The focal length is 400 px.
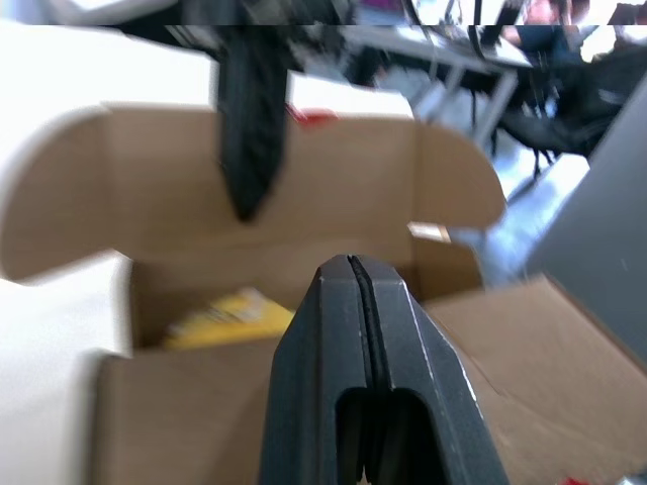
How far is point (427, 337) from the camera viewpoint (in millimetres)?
64

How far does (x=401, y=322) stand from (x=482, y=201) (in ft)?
0.67

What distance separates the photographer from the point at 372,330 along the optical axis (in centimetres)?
6.4

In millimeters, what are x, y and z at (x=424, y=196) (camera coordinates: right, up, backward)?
(66, 31, -264)

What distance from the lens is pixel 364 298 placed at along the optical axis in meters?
0.07

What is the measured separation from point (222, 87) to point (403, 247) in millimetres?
162

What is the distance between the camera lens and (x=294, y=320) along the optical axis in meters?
0.07

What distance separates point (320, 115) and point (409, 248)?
119mm

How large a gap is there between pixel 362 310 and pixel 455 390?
1.9 centimetres

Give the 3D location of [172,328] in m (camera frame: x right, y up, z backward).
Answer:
(-0.082, -0.046, -0.215)

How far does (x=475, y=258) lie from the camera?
10.54 inches

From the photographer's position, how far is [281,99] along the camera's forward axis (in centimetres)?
18.6

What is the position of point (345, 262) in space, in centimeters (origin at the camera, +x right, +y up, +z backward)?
(0.5, -0.4, -8.7)

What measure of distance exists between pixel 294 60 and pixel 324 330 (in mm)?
159

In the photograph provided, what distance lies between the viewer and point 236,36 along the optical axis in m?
0.17

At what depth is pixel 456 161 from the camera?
0.820 ft

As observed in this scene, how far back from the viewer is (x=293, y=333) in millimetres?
69
